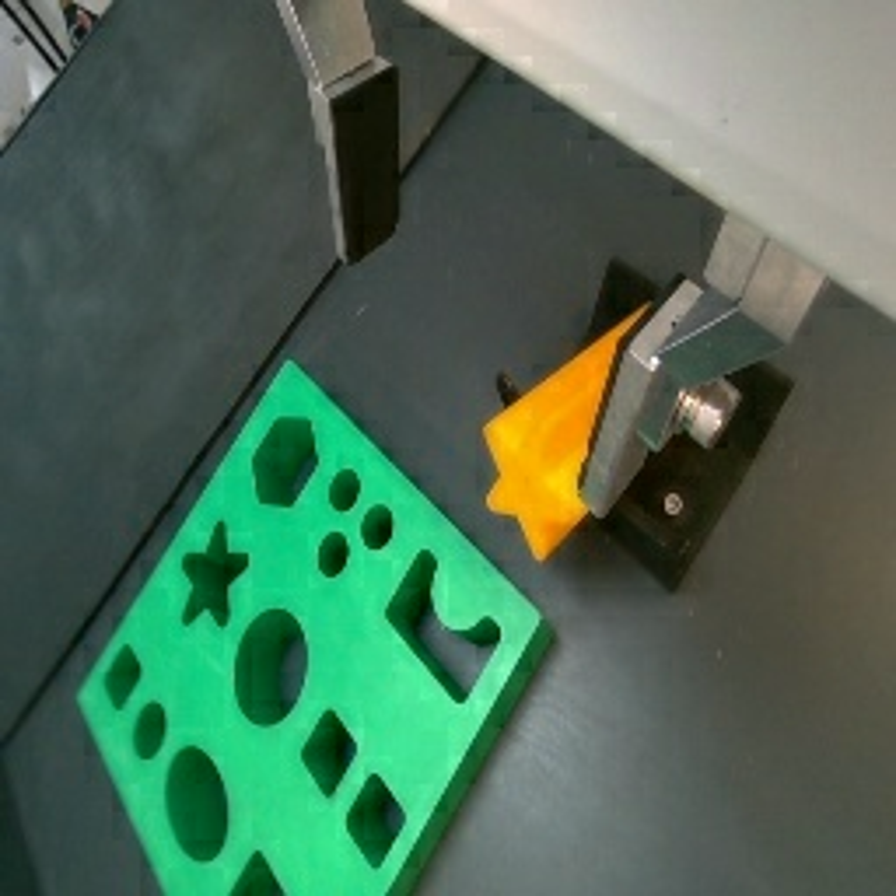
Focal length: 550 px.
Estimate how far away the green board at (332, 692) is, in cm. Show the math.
True size ≈ 24.1 cm
Edges: (152, 580), (470, 778)
Apparent size = √((470 - 152)² + (778 - 580)²) = 375 px
Depth = focal length · true size / apparent size = 550 · 24.1 / 375 = 35.3 cm
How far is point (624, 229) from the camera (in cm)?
39.7
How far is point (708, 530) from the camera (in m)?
0.32
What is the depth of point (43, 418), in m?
0.42
